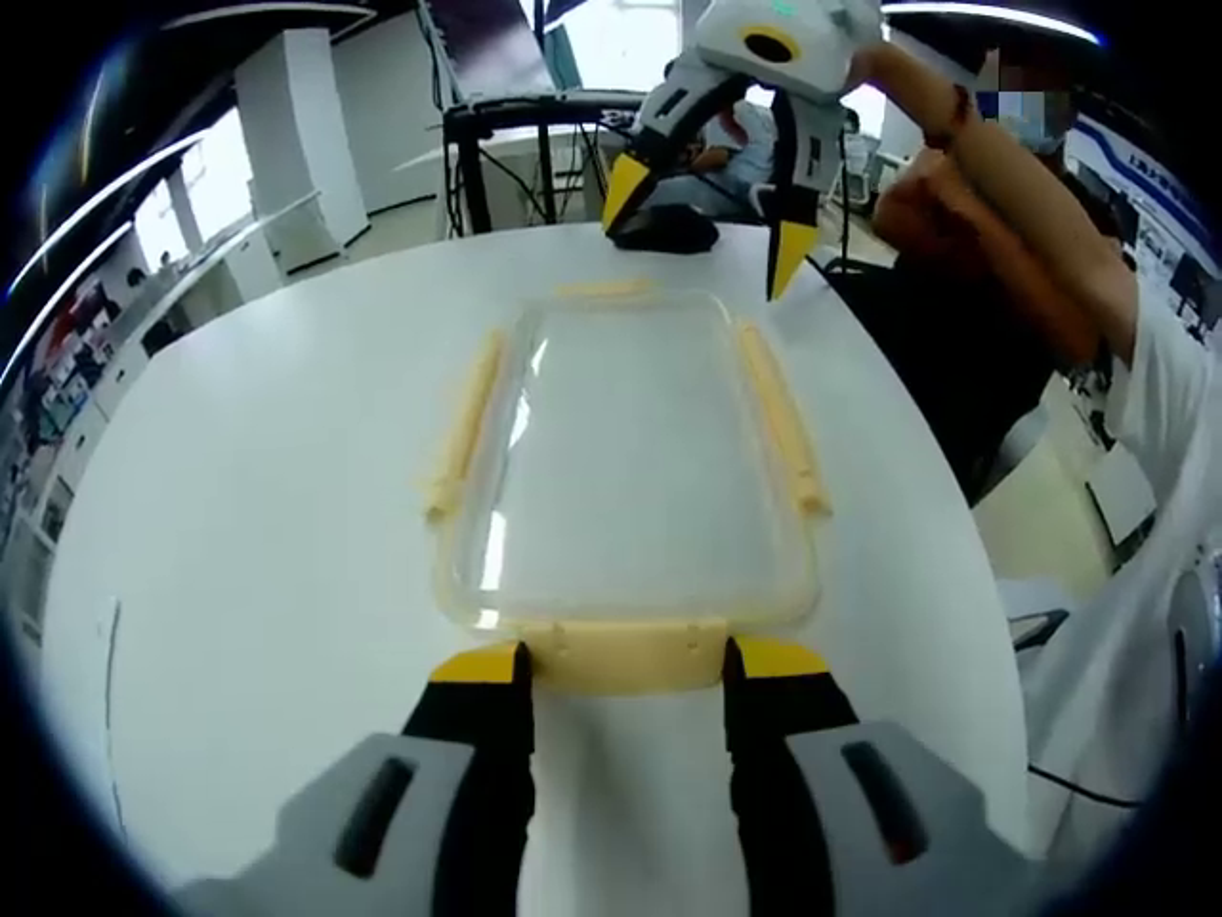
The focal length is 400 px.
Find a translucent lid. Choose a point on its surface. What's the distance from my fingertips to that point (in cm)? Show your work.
Where the fingertips would meet: at (613, 611), depth ≈ 12.4 cm
Translucent lid: at (625, 497), depth ≈ 15.6 cm
Ahead = object depth - fingertip depth = 15.6 - 12.4 = 3.2 cm
Right of the fingertips ≈ 0.4 cm
Down from the fingertips ≈ -3.4 cm
Distance = √(ahead² + right² + down²) = √(3.2² + 0.4² + (-3.4)²) = 4.7 cm
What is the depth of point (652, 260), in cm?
29.4
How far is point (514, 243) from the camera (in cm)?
33.6
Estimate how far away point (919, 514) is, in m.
0.144
